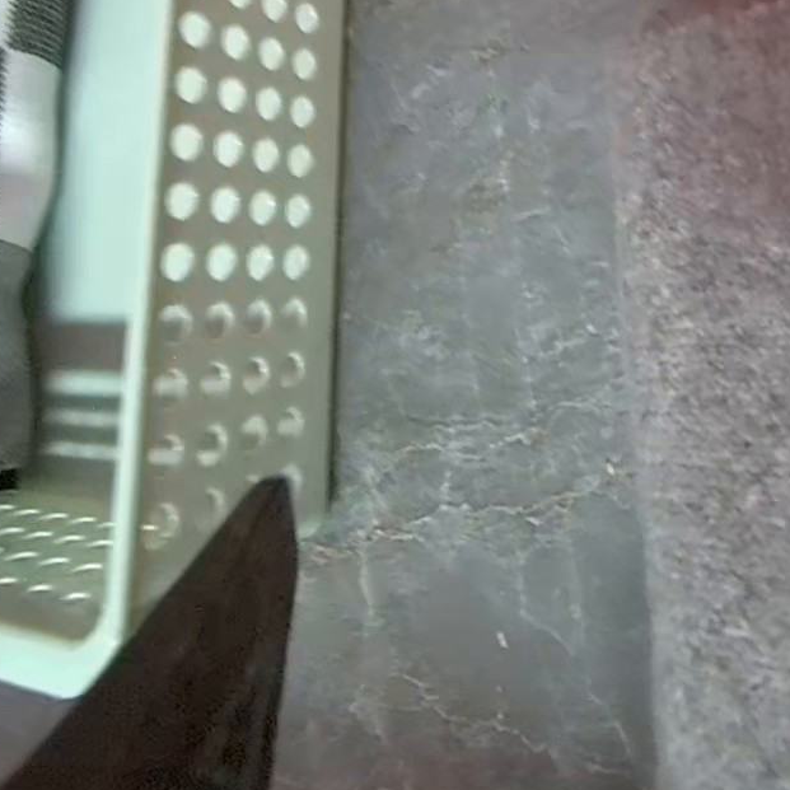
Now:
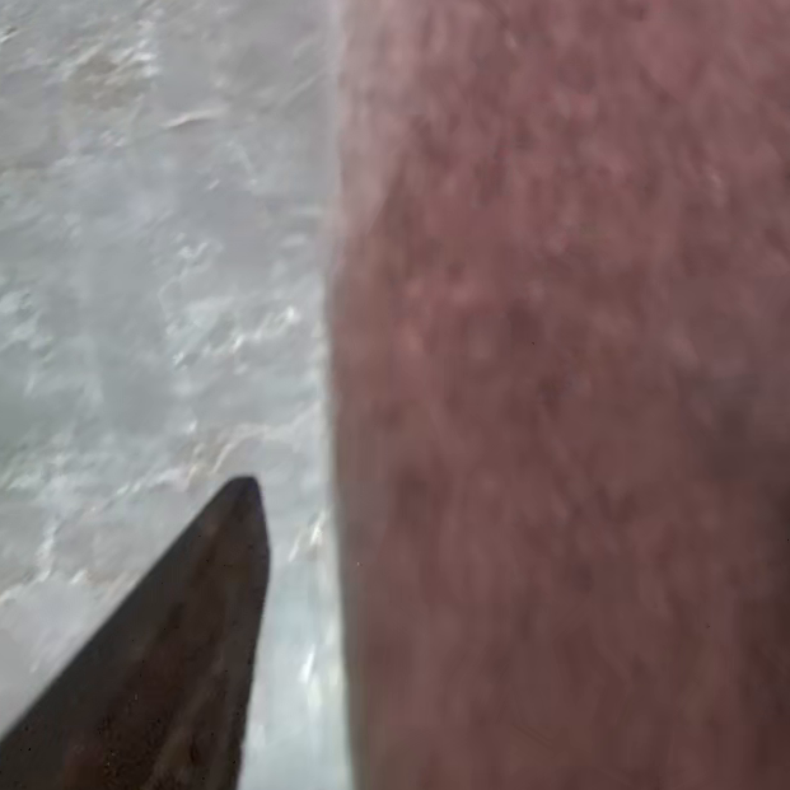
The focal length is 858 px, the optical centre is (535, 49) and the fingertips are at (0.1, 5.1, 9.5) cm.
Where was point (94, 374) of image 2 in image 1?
[474, 374]
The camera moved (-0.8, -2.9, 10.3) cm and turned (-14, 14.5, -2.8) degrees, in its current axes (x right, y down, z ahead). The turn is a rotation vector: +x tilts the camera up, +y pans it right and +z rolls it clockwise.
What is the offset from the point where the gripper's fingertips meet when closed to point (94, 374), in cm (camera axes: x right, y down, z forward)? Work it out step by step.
Match in image 1: (474, 374)
Lens distortion: small
Without the rotation = (474, 374) rotated by (14, -14.5, 2.8) degrees = (246, 152)
Shift in y = 152 - 374 = -222 px
Pixels from centre = 152 - 49 = 103 px
Depth = (focal length × move down - pixels from centre × move ahead) / shift = (858 × (-2.9) - 103 × 10.3) / (-222) = (-2488.2 - 1060.9) / (-222) = -3549.1 / (-222) = 16.0 cm
Right of the camera ≈ -8.2 cm
Down from the camera ≈ 5.7 cm
From the fingertips = (right, down, depth) - fingertips = (-8.2, 5.7, 16.0) - (0.1, 5.1, 9.5) = (-8.3, 0.6, 6.5) cm
Between the fingers? no
